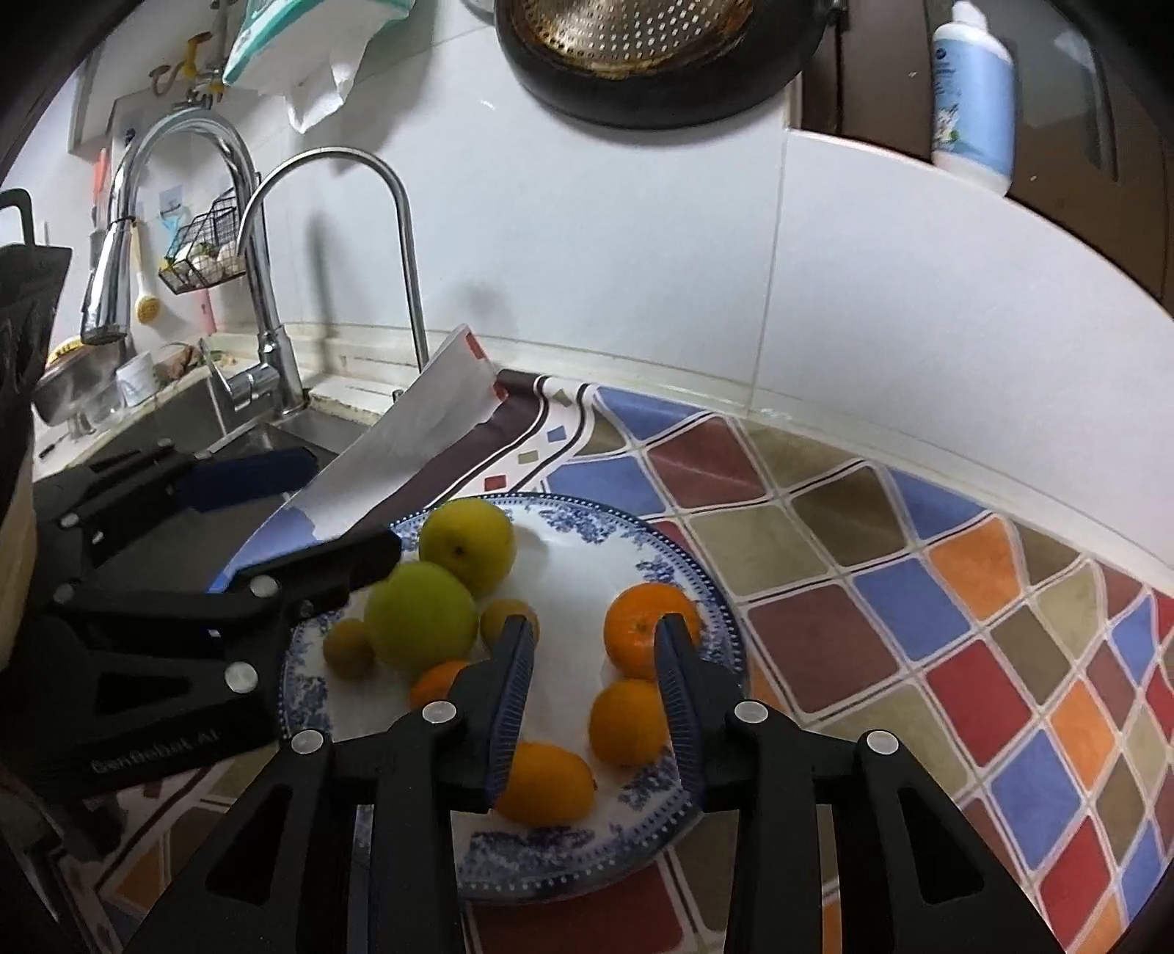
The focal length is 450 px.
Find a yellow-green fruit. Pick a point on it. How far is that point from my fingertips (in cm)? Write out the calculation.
Where the fingertips would meet: pixel (597, 629), depth ≈ 12.9 cm
Yellow-green fruit: pixel (467, 538), depth ≈ 20.0 cm
Ahead = object depth − fingertip depth = 20.0 − 12.9 = 7.1 cm
Right of the fingertips ≈ -5.8 cm
Down from the fingertips ≈ -2.1 cm
Straight-line distance = √(ahead² + right² + down²) = √(7.1² + (-5.8)² + (-2.1)²) = 9.4 cm
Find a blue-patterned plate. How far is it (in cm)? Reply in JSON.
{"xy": [580, 551], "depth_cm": 24.5}
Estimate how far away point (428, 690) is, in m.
0.145
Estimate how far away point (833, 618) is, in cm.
21.4
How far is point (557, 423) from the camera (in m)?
0.357
